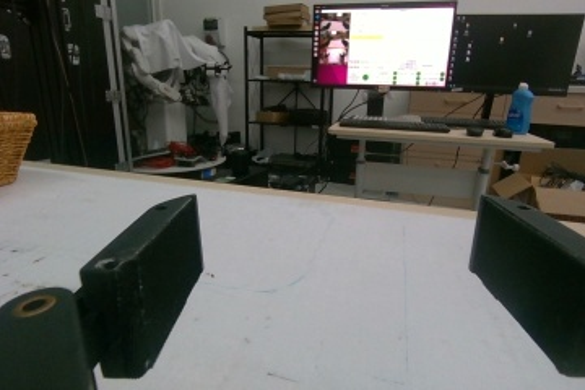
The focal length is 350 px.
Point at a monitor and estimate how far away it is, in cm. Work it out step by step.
Position in the image: (381, 41)
Edge pixels: (312, 45), (450, 45)
Apparent size = 450 - 312 = 138 px
Real size ≈ 58.9 cm
Distance = focal length * real size / apparent size = 350 * 58.9 / 138 = 149.4 cm
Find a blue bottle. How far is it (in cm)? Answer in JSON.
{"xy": [522, 98], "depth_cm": 132.1}
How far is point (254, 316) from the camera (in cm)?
21.2
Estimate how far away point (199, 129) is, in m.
3.350
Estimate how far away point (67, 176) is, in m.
0.492
